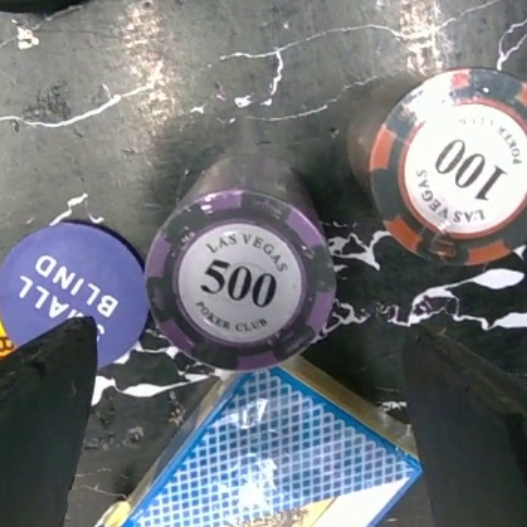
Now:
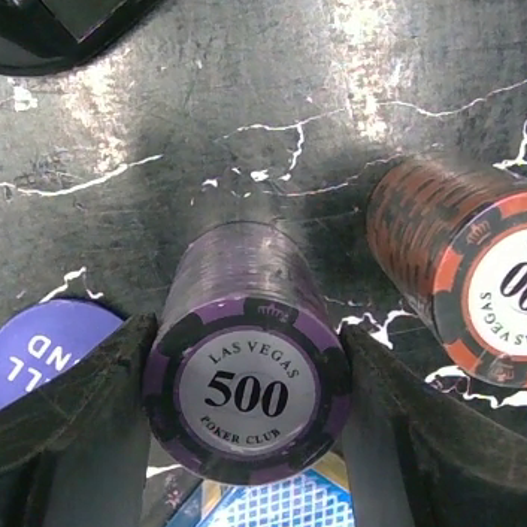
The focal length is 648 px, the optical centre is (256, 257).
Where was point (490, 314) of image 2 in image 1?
[427, 191]
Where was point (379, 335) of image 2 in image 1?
[366, 256]
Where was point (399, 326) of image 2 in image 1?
[384, 246]
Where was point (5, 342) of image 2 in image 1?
[15, 262]
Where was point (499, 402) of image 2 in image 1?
[490, 323]
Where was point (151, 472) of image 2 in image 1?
[153, 391]
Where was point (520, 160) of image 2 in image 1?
hidden
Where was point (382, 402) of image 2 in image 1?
on the gripper
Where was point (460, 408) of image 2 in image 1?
on the gripper
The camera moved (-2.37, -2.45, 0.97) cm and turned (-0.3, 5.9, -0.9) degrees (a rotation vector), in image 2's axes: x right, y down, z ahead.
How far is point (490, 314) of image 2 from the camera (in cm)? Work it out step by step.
In image 1: (427, 191)
Lens distortion: small
With the camera's turn undone = (427, 191) rotated by (0.3, -5.9, 0.9) degrees = (358, 191)
Parallax in x = 358 - 490 = -132 px
Pixels from centre = 358 - 256 = 102 px
Depth = (focal length * move right - pixels from centre * move ahead) / parallax = (648 * (-2.37) - 102 * 0.97) / (-132) = (-1535.76 - 98.94) / (-132) = -1634.7 / (-132) = 12.4 cm
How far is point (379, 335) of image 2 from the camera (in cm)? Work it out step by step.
In image 1: (366, 256)
Lens distortion: small
With the camera's turn undone = (366, 256) rotated by (0.3, -5.9, 0.9) degrees = (298, 254)
Parallax in x = 298 - 379 = -81 px
Pixels from centre = 298 - 256 = 42 px
Depth = (focal length * move right - pixels from centre * move ahead) / parallax = (648 * (-2.37) - 42 * 0.97) / (-81) = (-1535.76 - 40.74) / (-81) = -1576.5 / (-81) = 19.5 cm
